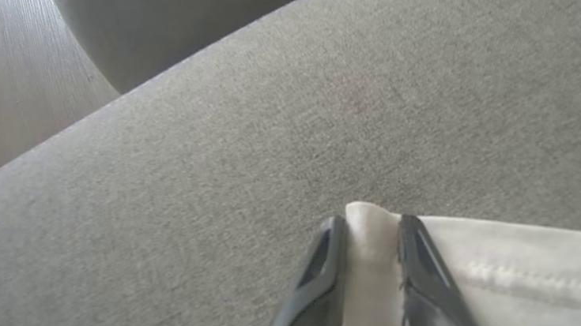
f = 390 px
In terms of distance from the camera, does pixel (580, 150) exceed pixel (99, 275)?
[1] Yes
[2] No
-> 2
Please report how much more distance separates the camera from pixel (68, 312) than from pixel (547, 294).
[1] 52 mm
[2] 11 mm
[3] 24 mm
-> 1
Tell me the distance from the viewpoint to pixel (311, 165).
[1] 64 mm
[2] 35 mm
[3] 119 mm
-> 3
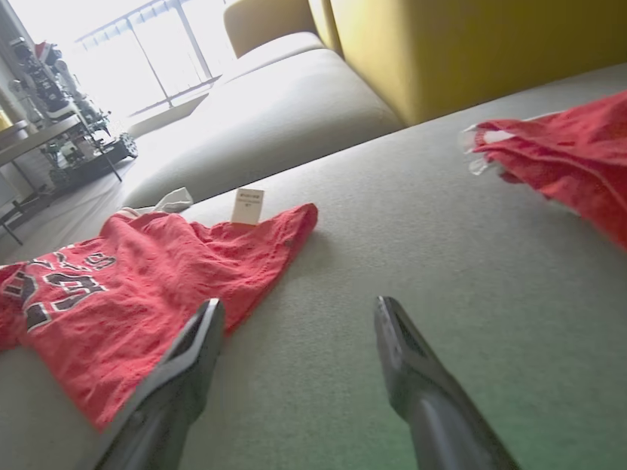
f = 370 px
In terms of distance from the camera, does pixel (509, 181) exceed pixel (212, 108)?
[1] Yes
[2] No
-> 2
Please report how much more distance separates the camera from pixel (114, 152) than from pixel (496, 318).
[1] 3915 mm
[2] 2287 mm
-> 2
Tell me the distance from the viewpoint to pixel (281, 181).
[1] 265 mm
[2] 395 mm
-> 2
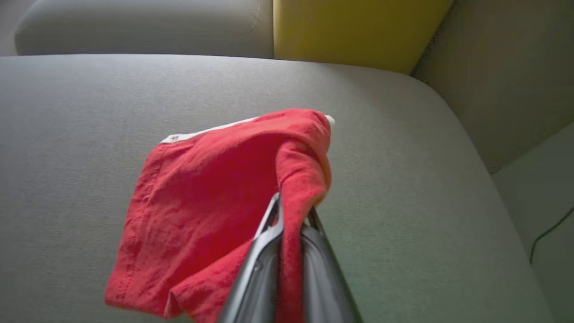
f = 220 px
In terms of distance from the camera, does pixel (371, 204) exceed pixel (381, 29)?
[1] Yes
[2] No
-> 2
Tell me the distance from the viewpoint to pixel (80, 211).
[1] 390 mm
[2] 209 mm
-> 2
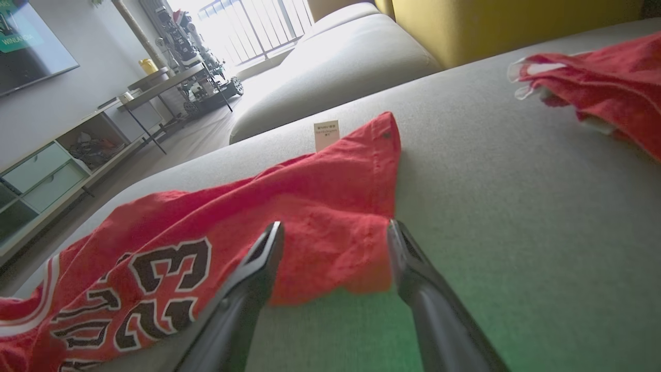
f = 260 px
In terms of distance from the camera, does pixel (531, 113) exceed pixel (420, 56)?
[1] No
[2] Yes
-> 1
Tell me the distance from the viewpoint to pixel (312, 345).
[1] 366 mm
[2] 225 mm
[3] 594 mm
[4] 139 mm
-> 4
